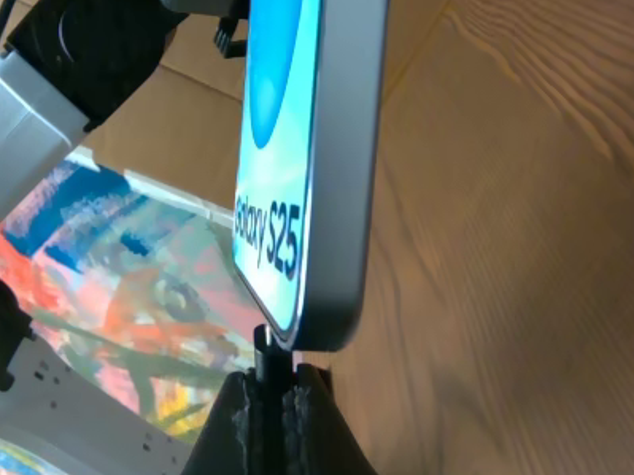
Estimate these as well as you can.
Determine the distance from the surface at (359, 13) to the surface at (525, 220).
42.3cm

Determine the distance from the surface at (434, 100) to the surface at (0, 127).
54.0cm

Determine the distance from the surface at (479, 181) to the surface at (100, 69).
38.8cm

What's the front-to-back distance from the surface at (0, 127) to the surface at (99, 296), relative to the camera?
81.1cm

What depth would a depth sensor at the camera report for the surface at (525, 220)?
44.5cm

which is deeper the surface at (100, 69) or the surface at (359, 13)
the surface at (100, 69)

Taking 30cm as the threshold, is the surface at (479, 181) beyond it from the camera?
yes

In this picture, how far from the camera is the surface at (434, 100)?
66.8cm

